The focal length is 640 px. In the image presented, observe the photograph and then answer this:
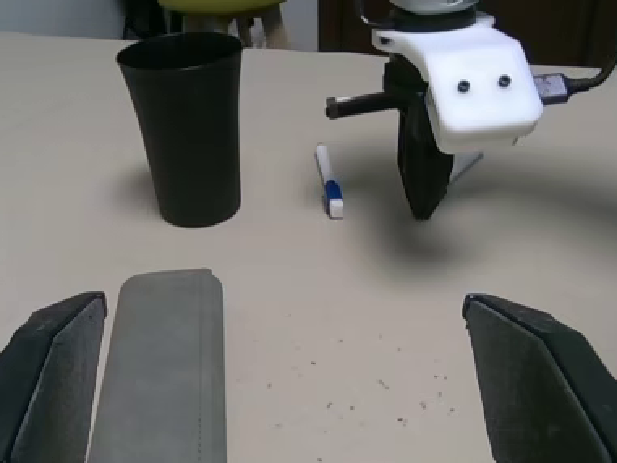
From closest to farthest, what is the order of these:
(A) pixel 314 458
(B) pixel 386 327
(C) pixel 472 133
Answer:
1. (A) pixel 314 458
2. (C) pixel 472 133
3. (B) pixel 386 327

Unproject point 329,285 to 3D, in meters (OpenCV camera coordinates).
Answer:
(0.011, 0.032, 0.379)

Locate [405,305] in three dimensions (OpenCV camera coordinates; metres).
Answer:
(0.054, 0.042, 0.363)

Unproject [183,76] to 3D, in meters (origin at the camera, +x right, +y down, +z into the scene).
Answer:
(-0.073, -0.090, 0.370)

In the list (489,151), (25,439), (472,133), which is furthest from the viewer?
(489,151)

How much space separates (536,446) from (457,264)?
30.3 centimetres

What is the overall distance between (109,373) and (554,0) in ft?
7.150

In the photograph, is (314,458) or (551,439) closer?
(551,439)

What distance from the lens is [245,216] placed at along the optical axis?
1.479 ft

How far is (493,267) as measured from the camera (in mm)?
391

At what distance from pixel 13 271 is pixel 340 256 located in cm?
21.4

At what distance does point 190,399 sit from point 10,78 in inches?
24.43

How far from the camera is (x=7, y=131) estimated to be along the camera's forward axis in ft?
1.961

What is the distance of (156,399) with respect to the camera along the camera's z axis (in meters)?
0.268

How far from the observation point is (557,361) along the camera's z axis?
0.096m

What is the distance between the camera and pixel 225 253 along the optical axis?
0.411 m

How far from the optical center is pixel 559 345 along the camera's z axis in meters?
0.099

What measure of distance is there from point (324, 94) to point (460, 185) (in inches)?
8.65

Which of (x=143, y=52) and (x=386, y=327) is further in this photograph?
(x=143, y=52)

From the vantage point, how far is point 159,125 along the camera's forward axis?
39.2 cm

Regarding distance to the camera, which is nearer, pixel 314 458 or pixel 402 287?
pixel 314 458

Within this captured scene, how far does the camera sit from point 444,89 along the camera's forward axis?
31.4 cm

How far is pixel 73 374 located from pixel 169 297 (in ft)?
0.760
